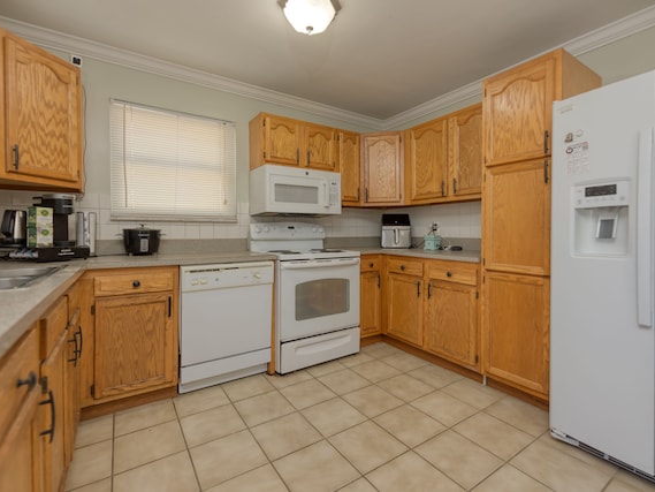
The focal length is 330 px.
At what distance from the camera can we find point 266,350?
2547 millimetres

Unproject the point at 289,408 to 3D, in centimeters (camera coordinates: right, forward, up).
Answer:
(-24, 210, -102)

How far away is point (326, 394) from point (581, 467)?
4.59 ft

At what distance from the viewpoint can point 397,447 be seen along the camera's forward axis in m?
1.71

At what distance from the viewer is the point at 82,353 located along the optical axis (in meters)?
1.90

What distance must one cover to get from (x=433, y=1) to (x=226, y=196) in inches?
82.8

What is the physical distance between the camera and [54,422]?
1081 millimetres

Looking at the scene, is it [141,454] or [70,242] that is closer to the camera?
[141,454]

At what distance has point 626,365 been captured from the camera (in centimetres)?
147

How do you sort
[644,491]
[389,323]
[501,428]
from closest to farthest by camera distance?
[644,491] → [501,428] → [389,323]

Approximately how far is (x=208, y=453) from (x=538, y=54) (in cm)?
340

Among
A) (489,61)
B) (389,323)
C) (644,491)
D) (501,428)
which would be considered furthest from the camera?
(389,323)

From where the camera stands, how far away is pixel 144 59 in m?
2.59

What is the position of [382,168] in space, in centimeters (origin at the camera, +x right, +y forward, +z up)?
(58, 346, 80)

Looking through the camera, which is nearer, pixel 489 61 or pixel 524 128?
pixel 524 128

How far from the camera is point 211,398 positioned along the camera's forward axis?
2227 millimetres

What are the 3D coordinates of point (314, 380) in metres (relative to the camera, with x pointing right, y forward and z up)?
(-0.09, 2.48, -1.00)

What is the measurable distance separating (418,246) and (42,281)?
3.12 m

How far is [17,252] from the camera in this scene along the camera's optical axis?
6.24ft

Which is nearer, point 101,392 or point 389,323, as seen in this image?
point 101,392

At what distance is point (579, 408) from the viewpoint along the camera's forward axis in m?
1.64

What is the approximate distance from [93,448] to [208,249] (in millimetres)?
1558

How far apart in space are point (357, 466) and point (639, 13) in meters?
3.05
